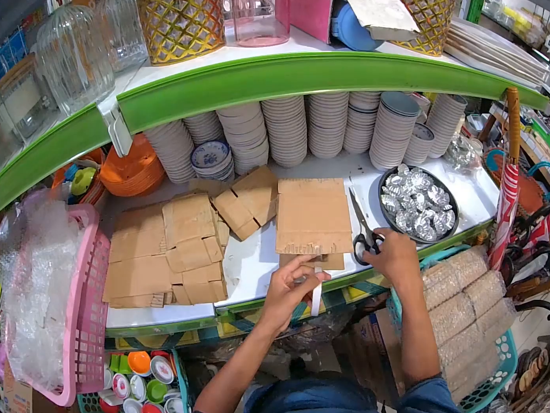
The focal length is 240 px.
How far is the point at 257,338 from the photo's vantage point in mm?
325

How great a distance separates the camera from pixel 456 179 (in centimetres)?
57.6

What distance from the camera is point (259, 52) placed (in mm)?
209

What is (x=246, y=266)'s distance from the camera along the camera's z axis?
0.458 m

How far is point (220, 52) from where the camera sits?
8.88 inches

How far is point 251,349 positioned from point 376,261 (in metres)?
0.252

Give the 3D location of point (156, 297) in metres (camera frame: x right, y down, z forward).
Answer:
(-0.225, 0.166, 0.389)

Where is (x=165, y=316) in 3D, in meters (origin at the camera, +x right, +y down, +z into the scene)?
(-0.211, 0.204, 0.388)

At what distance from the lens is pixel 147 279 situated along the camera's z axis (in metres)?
0.405

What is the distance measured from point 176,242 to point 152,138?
0.230 meters

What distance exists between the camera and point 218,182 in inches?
20.07

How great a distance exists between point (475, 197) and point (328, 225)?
506mm

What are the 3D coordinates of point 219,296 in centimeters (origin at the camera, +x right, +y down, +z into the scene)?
(-10.3, 16.3, 41.4)

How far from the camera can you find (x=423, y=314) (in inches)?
11.81

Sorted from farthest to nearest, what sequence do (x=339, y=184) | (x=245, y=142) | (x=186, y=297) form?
(x=245, y=142) > (x=339, y=184) > (x=186, y=297)

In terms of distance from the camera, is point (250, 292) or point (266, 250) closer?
point (250, 292)

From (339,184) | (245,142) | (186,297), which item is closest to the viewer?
(186,297)

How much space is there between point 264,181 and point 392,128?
30.9 centimetres

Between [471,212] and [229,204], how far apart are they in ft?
2.011

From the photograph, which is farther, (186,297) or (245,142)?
(245,142)

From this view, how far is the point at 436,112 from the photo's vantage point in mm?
511

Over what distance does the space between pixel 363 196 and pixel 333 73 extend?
37.4cm
